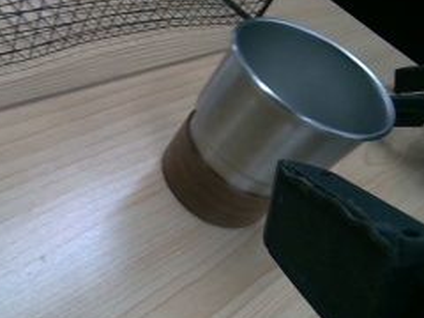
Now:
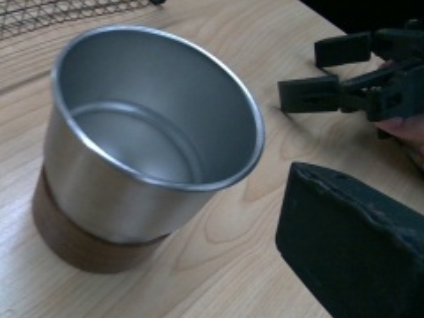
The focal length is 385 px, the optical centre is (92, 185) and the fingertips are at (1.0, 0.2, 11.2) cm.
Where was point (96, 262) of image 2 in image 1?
[222, 212]
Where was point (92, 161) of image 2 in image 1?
[261, 104]
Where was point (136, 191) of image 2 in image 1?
[295, 132]
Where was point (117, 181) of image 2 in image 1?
[277, 121]
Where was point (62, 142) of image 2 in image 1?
[236, 92]
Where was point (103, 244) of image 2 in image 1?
[236, 193]
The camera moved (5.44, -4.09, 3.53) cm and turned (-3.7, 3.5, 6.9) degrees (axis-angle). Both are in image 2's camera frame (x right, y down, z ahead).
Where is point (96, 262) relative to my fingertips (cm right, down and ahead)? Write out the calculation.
In image 1: (222, 212)
Lens distortion: small
Corrected for the turn = (222, 212) rotated by (3.7, -3.5, -6.9) degrees = (197, 173)
Shift in x = 197 - 96 = 101 px
Pixels from centre = 197 - 92 = 105 px
Depth = (focal length * move right - pixels from centre * move ahead) / shift = (385 * 5.44 - 105 * 3.53) / 101 = (2094.4 - 370.65) / 101 = 1723.75 / 101 = 17.1 cm
Right of the camera = (x - centre x) * depth / focal length = (96 - 92) * 17.1 / 385 = 0.2 cm
Down from the camera = (y - centre y) * depth / focal length = (262 - 185) * 17.1 / 385 = 3.4 cm
From the fingertips = (right, down, depth) - fingertips = (0.2, 3.4, 17.1) - (1.0, 0.2, 11.2) = (-0.8, 3.2, 5.9) cm
Would the fingertips close on that exact spot? no
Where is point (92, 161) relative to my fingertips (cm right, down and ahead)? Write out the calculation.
In image 1: (261, 104)
Lens distortion: small
Corrected for the turn = (261, 104) rotated by (3.7, -3.5, -6.9) degrees = (224, 62)
Shift in x = 224 - 92 = 132 px
Pixels from centre = 224 - 92 = 132 px
Depth = (focal length * move right - pixels from centre * move ahead) / shift = (385 * 5.44 - 132 * 3.53) / 132 = (2094.4 - 465.96) / 132 = 1628.44 / 132 = 12.3 cm
Right of the camera = (x - centre x) * depth / focal length = (92 - 92) * 12.3 / 385 = 0.0 cm
Down from the camera = (y - centre y) * depth / focal length = (161 - 185) * 12.3 / 385 = -0.8 cm
From the fingertips = (right, down, depth) - fingertips = (0.0, -0.8, 12.3) - (1.0, 0.2, 11.2) = (-1.0, -1.0, 1.1) cm
Would the fingertips close on that exact spot? maybe
